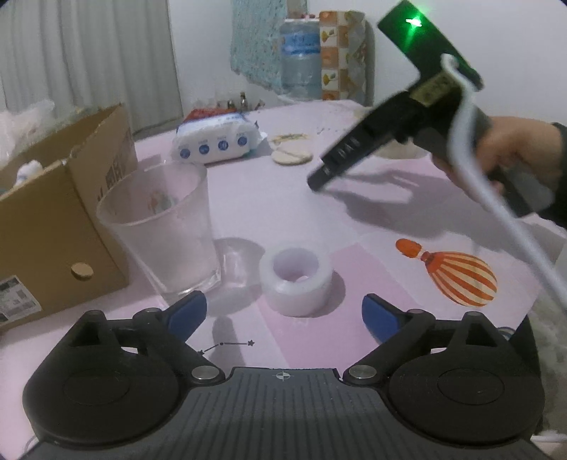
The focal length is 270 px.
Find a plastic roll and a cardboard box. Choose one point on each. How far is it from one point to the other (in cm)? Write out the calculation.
Plastic roll: pixel (296, 272), depth ≈ 18.1 cm
Cardboard box: pixel (83, 163), depth ≈ 14.2 cm
Gap across the image ≈ 16.6 cm
Depth gap = 18.1 - 14.2 = 3.9 cm
Distance = sqrt(gap across the image^2 + depth gap^2) = sqrt(16.6^2 + 3.9^2) = 17.1 cm
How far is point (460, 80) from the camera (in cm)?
11.1
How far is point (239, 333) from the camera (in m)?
0.153
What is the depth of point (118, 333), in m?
0.075
